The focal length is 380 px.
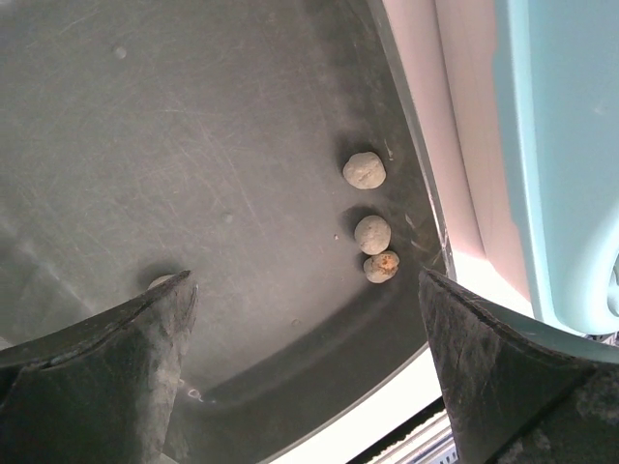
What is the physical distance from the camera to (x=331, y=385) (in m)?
0.324

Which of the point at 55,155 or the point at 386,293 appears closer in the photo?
the point at 55,155

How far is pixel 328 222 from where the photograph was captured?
11.93 inches

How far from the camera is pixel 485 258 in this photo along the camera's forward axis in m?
0.396

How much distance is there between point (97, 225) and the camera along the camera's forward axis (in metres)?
0.237

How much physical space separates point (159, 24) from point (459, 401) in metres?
0.233

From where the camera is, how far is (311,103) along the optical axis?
0.260 metres

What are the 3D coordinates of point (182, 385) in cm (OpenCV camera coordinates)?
(-10.6, 12.5, 30.6)

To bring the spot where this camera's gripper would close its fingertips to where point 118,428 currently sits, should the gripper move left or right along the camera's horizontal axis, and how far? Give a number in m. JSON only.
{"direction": "left", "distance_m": 0.044}

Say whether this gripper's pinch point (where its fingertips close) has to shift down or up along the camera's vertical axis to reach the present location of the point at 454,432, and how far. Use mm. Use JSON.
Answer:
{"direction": "down", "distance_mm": 44}

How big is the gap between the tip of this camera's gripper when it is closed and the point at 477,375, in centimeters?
7.1

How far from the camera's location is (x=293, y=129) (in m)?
0.262

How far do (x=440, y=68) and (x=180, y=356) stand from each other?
27.3 centimetres

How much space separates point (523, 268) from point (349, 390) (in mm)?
172

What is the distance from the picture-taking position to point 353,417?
0.417 meters

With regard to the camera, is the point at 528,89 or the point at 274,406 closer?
the point at 528,89

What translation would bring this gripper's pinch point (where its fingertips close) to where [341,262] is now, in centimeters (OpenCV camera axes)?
(2.7, 0.7, 17.4)

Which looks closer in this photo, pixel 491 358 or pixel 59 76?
pixel 491 358

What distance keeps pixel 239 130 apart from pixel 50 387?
20.5 centimetres

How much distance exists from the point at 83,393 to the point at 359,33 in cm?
21.1

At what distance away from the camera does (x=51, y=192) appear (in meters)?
0.220

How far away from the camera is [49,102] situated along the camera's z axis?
8.01 inches

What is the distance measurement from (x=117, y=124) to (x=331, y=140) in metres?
0.140

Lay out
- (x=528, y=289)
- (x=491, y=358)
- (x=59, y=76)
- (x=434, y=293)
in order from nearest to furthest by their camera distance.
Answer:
(x=491, y=358) → (x=434, y=293) → (x=59, y=76) → (x=528, y=289)

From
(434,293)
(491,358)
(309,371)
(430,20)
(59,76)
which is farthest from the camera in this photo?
(309,371)

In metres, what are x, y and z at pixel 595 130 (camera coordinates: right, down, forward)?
(0.152, -0.055, 0.200)

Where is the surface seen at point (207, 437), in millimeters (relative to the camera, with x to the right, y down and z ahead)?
(-84, 164, 299)
